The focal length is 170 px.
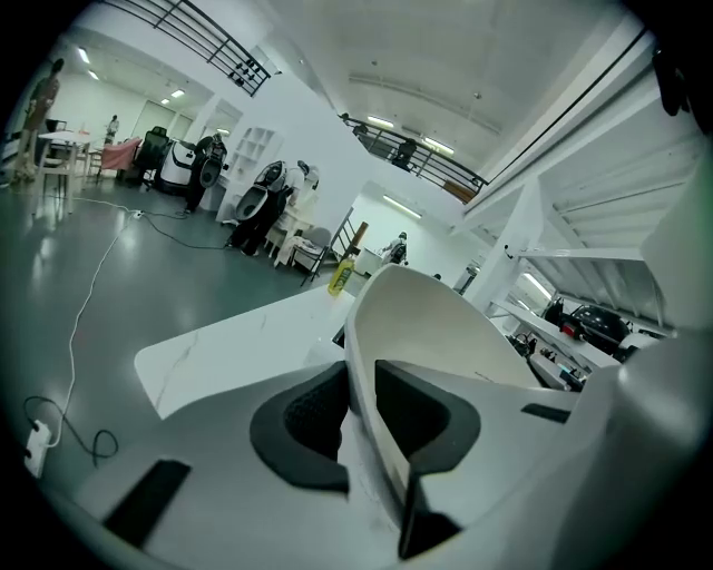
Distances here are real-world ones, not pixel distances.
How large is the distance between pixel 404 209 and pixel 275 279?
152.60 inches

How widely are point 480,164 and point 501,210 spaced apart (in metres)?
5.065

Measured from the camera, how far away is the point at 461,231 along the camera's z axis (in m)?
3.612

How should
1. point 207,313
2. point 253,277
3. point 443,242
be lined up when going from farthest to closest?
1. point 443,242
2. point 253,277
3. point 207,313

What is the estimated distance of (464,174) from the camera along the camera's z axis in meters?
3.289

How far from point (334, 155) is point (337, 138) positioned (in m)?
0.317

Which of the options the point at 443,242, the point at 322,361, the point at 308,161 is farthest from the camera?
the point at 443,242

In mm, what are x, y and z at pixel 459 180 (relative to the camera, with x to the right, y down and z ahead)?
(2388, -2417, 3271)

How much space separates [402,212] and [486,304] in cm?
392.2

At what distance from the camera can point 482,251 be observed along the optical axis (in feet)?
13.989

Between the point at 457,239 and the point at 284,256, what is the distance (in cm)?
451.3

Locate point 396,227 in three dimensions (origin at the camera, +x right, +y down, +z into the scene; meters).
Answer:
(1.050, -1.545, 4.505)

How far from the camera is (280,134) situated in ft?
7.465

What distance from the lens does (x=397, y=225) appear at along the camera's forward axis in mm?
4491

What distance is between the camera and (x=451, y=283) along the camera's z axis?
4.562 metres

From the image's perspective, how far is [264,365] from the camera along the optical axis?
0.249 meters

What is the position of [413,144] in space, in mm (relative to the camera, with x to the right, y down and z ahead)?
(1368, -3431, 3347)

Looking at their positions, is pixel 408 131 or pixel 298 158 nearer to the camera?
pixel 298 158

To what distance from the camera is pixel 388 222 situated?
4.503 meters

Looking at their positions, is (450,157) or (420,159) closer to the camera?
(420,159)

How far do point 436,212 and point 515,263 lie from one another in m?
3.086

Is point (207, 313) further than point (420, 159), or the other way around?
point (420, 159)

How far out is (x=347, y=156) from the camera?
7.296 feet
